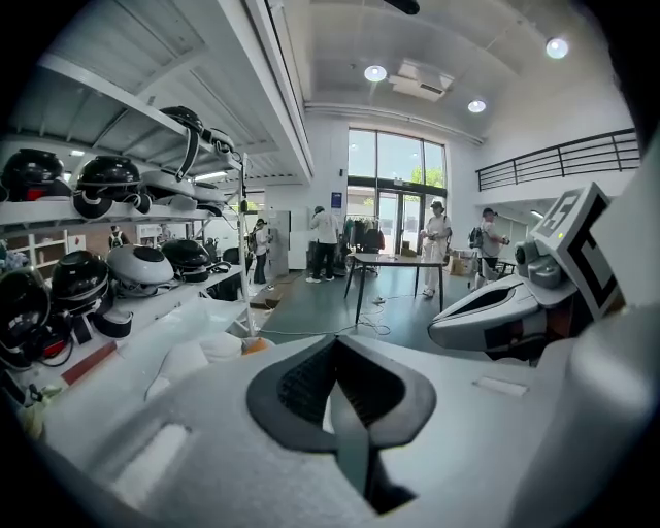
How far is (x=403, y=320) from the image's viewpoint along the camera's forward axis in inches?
69.40

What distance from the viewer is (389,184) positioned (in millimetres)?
4111

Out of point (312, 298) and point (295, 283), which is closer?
point (312, 298)

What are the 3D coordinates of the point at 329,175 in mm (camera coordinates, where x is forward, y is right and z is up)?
(3859, -58, 2344)

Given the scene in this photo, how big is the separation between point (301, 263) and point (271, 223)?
130.2 centimetres

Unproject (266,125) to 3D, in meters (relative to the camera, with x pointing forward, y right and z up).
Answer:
(1.410, -0.768, 1.634)

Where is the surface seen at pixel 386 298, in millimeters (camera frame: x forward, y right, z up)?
(2376, 865, -560)

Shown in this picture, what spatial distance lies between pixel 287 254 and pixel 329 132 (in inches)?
141.70

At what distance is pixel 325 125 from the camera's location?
3560 millimetres

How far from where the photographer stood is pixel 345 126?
359.0 cm

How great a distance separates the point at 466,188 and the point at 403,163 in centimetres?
224.9

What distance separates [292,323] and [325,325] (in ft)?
1.230

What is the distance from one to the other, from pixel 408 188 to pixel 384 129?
78.02 inches

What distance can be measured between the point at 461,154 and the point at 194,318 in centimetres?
710.1

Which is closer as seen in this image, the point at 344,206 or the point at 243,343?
the point at 243,343

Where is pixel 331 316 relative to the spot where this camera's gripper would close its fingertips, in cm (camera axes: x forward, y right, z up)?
(176.9, -0.9, -60.1)

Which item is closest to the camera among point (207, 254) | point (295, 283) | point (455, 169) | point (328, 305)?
point (207, 254)

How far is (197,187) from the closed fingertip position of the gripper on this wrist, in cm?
120.4

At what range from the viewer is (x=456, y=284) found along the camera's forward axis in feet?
9.883

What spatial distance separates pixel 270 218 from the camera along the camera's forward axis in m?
3.798

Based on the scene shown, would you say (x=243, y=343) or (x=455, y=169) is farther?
(x=455, y=169)

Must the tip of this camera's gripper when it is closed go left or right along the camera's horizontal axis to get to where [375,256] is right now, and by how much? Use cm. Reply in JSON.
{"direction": "right", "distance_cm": 56.5}

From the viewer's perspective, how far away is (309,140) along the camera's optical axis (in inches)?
143.45

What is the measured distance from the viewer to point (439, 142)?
3.725 metres

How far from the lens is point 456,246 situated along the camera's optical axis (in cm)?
412.7

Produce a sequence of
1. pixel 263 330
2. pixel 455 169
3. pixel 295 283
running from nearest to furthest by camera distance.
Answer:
pixel 263 330, pixel 295 283, pixel 455 169

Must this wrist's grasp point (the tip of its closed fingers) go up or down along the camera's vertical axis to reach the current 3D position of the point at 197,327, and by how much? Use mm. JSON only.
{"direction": "down", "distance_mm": 405}
